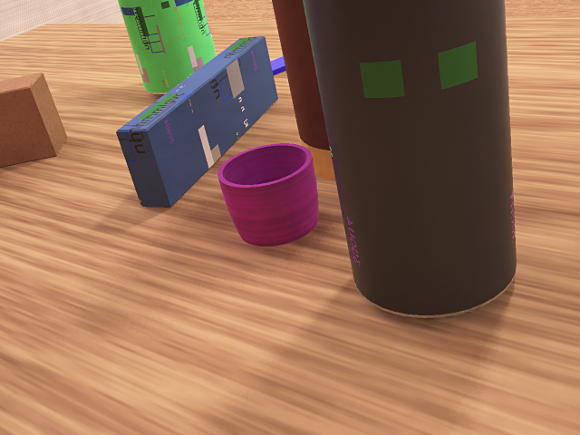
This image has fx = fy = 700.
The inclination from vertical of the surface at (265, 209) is 3 deg.
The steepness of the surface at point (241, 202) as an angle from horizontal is 88 deg.
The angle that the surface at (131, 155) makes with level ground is 90 deg.
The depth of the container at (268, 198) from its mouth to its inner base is 25 mm.
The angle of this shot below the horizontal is 29 deg.
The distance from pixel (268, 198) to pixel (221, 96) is 116 mm.
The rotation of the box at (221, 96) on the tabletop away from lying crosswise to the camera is 68 deg.
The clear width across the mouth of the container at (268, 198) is 34 mm.
